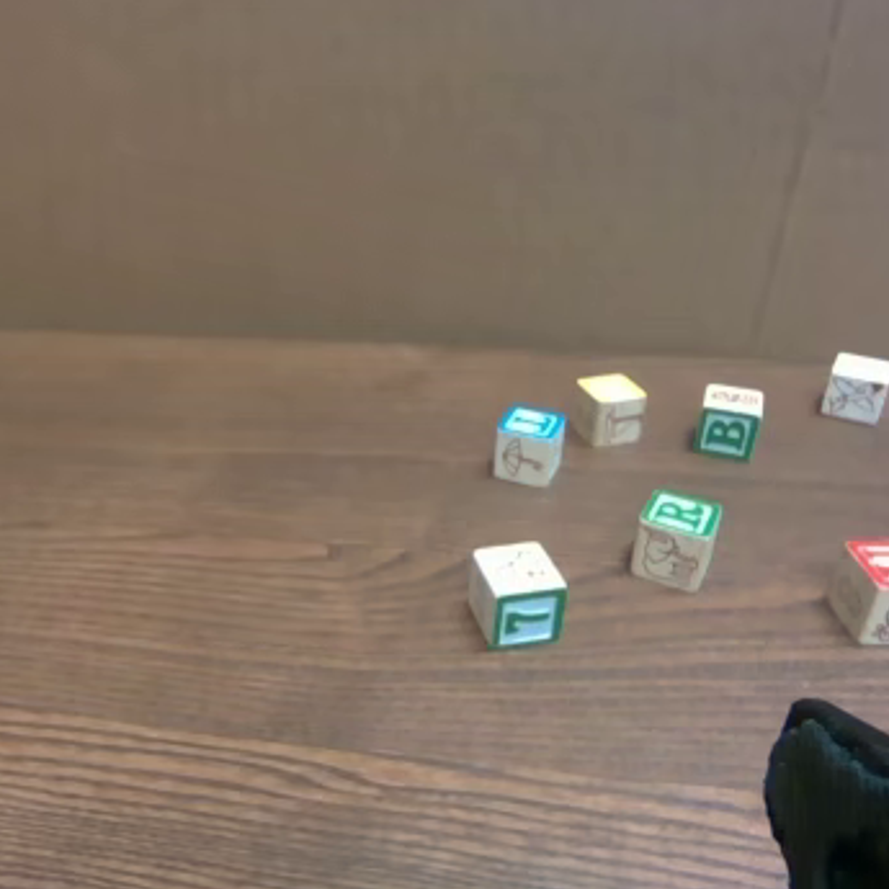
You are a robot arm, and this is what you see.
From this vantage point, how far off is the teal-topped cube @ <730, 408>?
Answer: 459mm.
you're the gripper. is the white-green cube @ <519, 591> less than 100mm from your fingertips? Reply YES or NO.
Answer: NO.
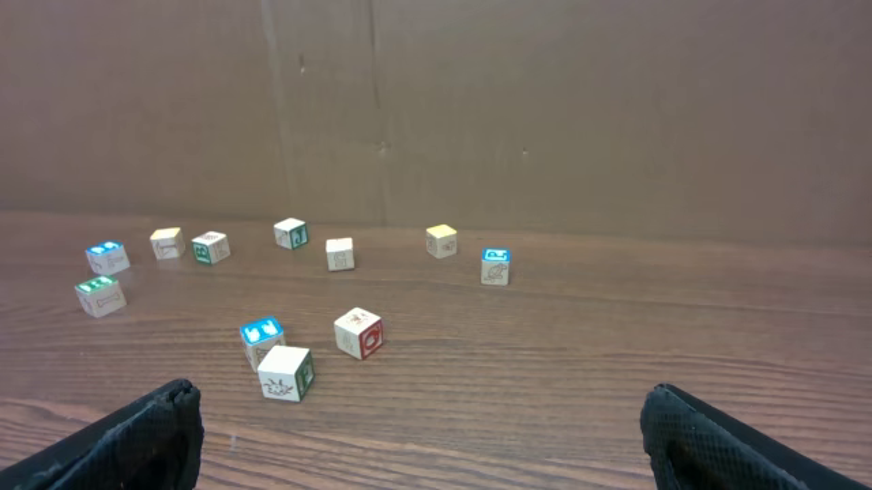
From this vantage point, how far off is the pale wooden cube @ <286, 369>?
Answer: 333mm.
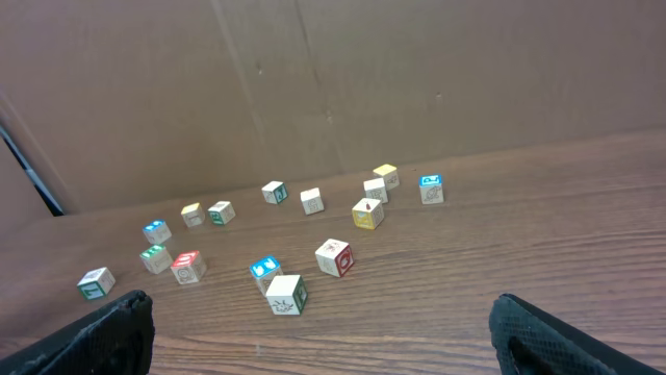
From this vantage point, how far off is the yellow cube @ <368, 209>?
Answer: 450mm.
